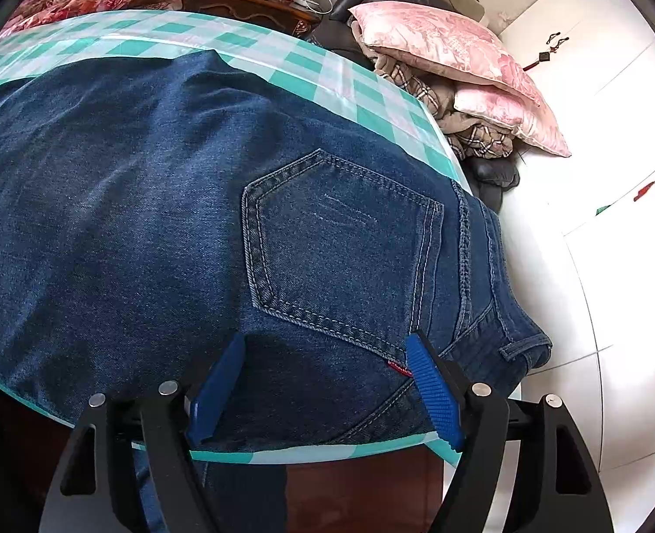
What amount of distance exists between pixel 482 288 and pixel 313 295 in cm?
13.4

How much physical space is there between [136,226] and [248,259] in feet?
0.197

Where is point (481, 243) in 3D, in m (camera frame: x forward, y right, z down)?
(0.200, 0.129, -0.020)

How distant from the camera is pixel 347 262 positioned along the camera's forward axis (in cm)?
14.2

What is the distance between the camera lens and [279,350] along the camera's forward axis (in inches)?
4.38

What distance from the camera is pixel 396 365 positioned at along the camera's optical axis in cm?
12.5

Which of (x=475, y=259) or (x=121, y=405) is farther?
(x=475, y=259)

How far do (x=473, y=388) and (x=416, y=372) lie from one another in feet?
0.102

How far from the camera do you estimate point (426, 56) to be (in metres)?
0.491

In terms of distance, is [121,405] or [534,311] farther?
[534,311]

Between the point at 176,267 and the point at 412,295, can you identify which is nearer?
the point at 176,267

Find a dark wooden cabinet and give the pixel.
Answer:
(255, 3)

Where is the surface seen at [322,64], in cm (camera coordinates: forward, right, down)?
(33.5, -0.8, -31.5)

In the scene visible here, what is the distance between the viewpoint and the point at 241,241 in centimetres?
12.6

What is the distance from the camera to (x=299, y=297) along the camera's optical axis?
124 millimetres

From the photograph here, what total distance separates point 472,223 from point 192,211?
8.24 inches

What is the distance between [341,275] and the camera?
0.138 metres

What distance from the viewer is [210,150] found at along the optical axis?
0.451 ft
